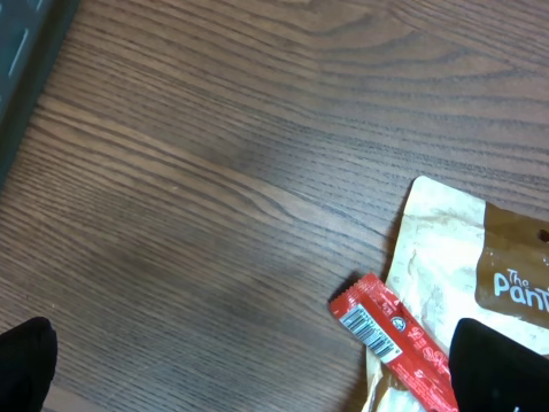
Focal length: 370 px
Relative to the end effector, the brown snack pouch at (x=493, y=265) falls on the right.
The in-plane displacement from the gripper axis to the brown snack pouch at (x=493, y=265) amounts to 0.134 m right and 0.044 m down.
